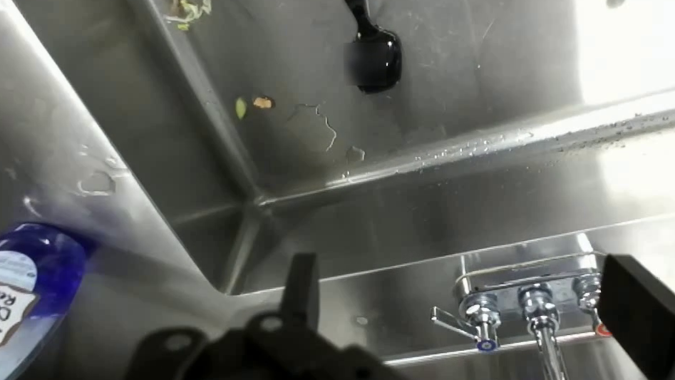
Point (525, 40) has a depth from the camera of fifty-three centimetres.
The distance between the lens and the blue-marked lever handle located at (480, 323) is forty-eight centimetres.
The z-distance from the camera to point (224, 125) is sixty-one centimetres.
The distance between the lens and point (138, 42) is fifty-four centimetres.
The estimated depth of point (628, 199) from the camera is forty-seven centimetres.
